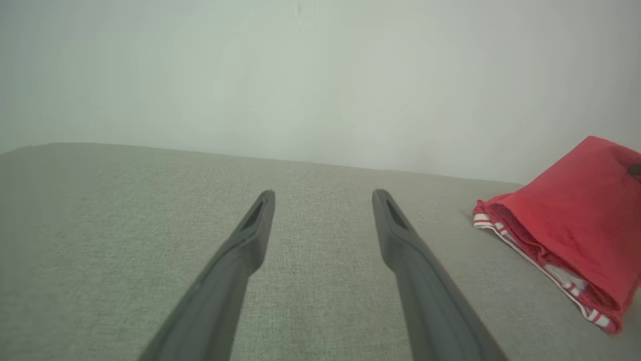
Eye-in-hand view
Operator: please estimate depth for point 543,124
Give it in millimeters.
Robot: 666mm.
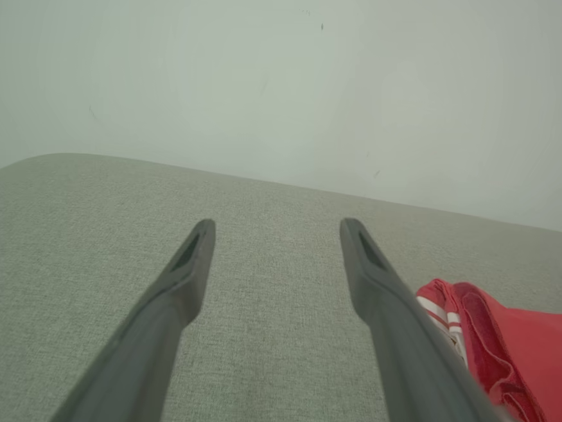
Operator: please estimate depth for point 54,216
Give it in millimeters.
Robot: 302mm.
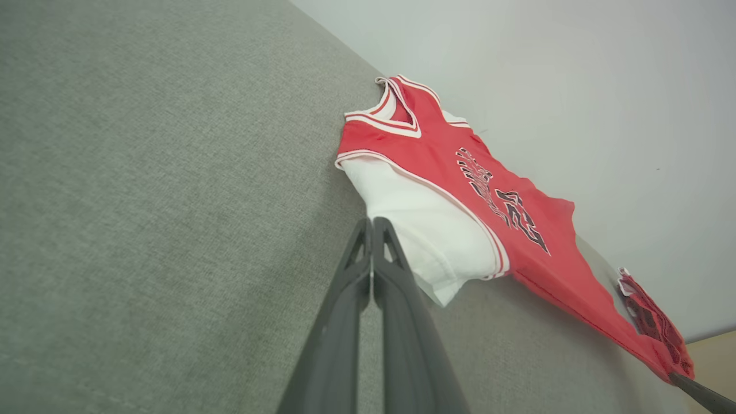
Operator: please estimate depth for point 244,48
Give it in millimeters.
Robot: 236mm.
